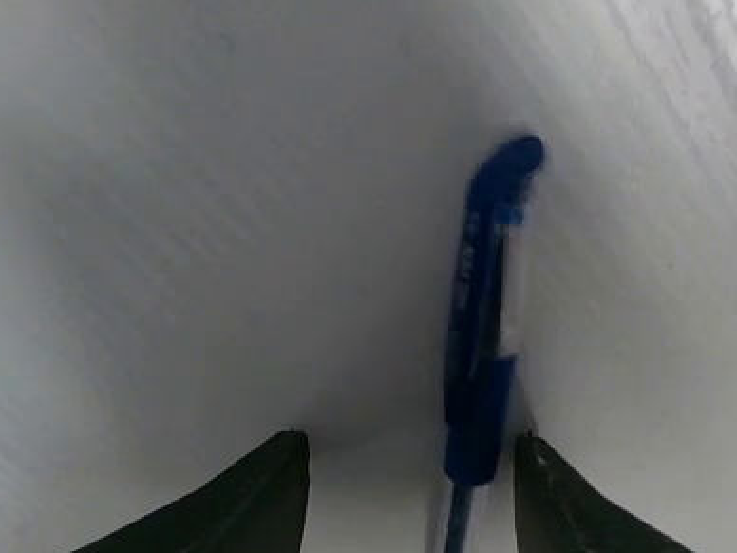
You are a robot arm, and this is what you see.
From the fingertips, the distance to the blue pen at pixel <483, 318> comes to 0.035 meters.
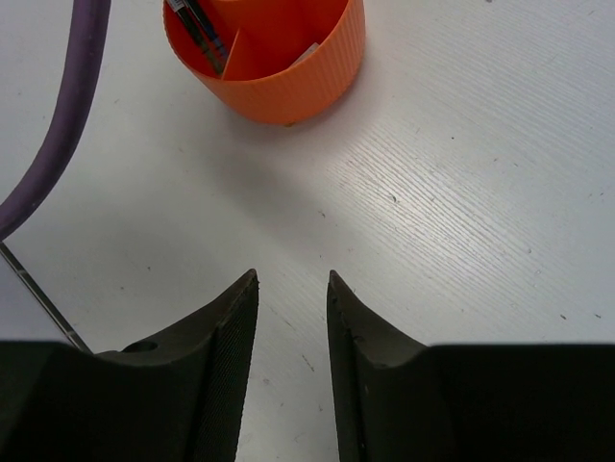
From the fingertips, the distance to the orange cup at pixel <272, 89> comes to 0.161 meters.
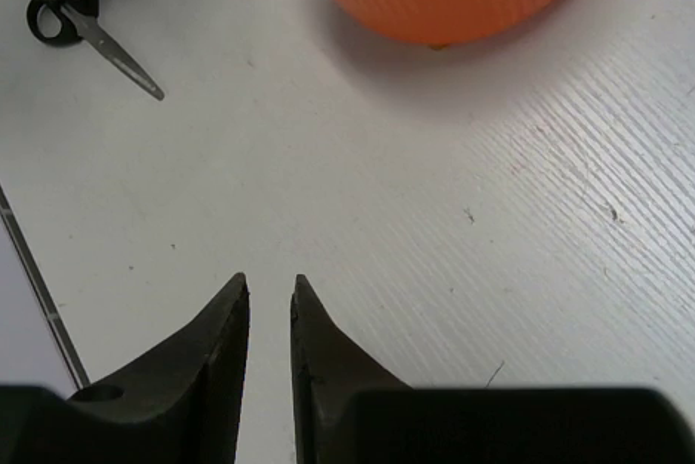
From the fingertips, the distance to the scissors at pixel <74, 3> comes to 0.359 meters.
